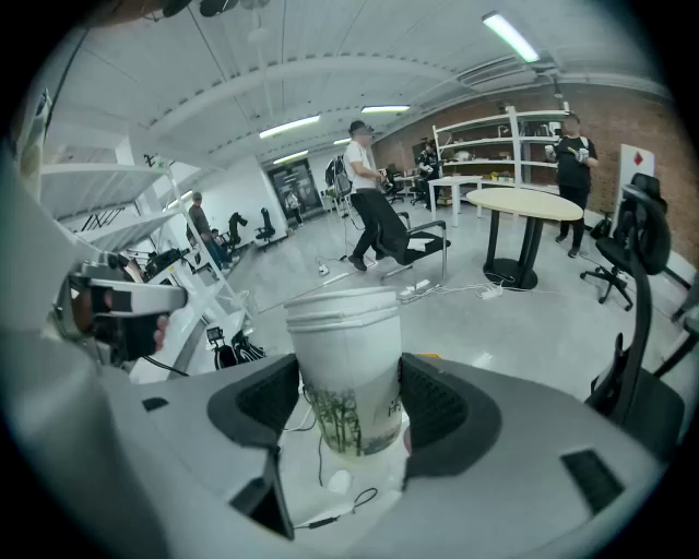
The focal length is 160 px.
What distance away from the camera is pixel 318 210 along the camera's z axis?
5897 millimetres

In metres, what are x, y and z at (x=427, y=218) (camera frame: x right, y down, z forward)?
(1.601, -1.191, 3.107)

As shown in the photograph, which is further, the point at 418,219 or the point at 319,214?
the point at 319,214

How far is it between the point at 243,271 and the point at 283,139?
3732 mm

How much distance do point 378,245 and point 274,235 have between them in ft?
13.612

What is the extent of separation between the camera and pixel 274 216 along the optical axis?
4472mm

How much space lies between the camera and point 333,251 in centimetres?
283.1

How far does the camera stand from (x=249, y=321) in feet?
5.647

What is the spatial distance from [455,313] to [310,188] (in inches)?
237.89

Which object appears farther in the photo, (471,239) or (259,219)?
(259,219)

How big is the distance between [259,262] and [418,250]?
137.81 inches

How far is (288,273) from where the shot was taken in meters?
2.556

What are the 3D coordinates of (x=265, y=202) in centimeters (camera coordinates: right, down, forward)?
(-244.7, -215.9, 425.0)

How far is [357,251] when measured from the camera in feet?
6.247

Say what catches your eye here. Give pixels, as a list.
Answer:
- cup (347,366)

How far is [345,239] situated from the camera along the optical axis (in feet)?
10.431

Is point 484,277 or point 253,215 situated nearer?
point 484,277

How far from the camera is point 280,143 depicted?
376.1cm
